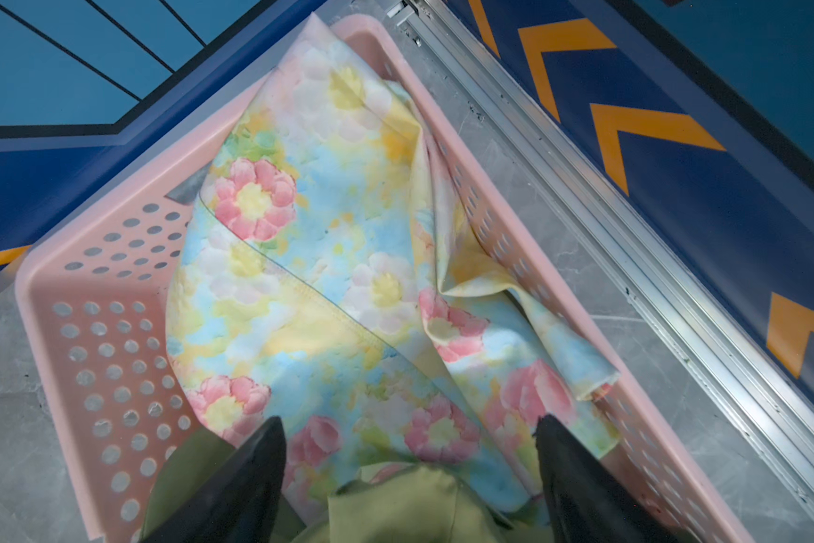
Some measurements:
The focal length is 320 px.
Would you say the end effector should go up or down, in its camera view, to point directly at the olive green skirt at column 410, row 506? Answer: Down.
from the fingertips, is the pastel floral skirt at column 321, row 271 under 3 inches away
Write 1 for yes and 0 for no. Answer: 0
Measure the sideways offset of the pink basket at column 92, row 344 from the jaws. Give it in inches. Answer: Left: 7.6 inches.
Along the viewing direction, how far away is the pink basket at column 92, row 344 in inches? Answer: 7.6 inches.
If the hand keeps moving straight where it points, how far until the fingertips are level with the olive green skirt at column 410, row 506 in inches? Answer: 0.5 inches.
